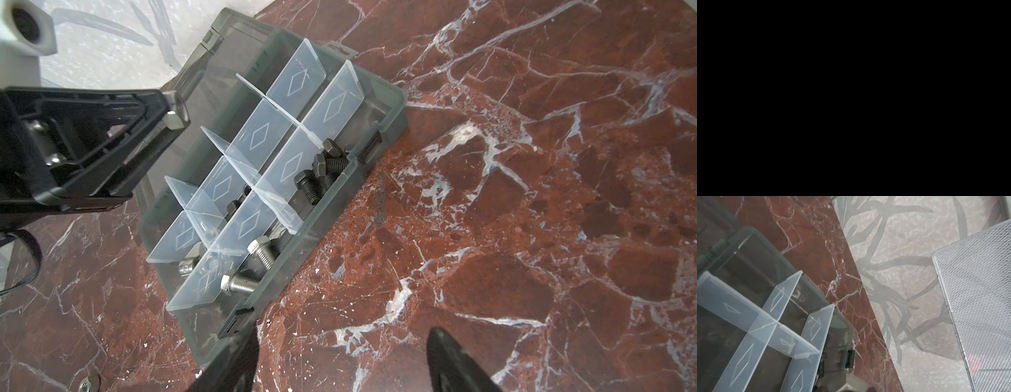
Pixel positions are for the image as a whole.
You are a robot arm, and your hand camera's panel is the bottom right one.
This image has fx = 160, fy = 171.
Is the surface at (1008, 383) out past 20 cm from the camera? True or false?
true
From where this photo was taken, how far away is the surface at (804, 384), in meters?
Maybe 0.165 m.
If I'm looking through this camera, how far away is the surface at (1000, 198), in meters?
I'd estimate 0.361 m.
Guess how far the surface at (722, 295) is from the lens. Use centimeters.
12.9 cm or so.
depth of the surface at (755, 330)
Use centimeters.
Roughly 15.7 cm from the viewpoint.
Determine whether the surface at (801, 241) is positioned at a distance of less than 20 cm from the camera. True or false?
false
